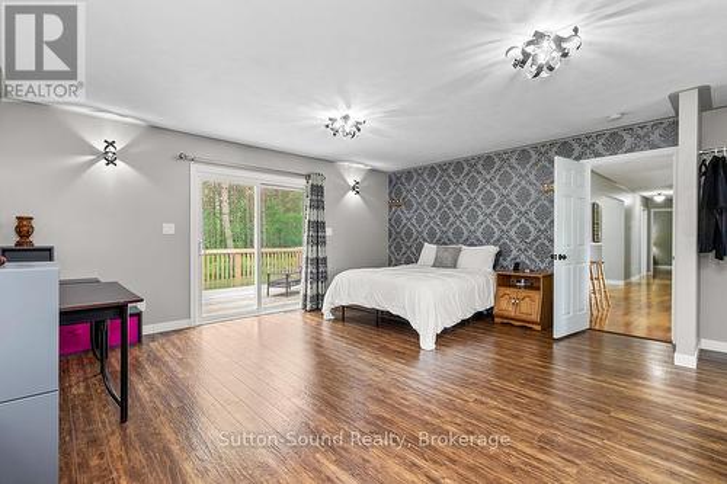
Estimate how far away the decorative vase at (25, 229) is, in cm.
334.2
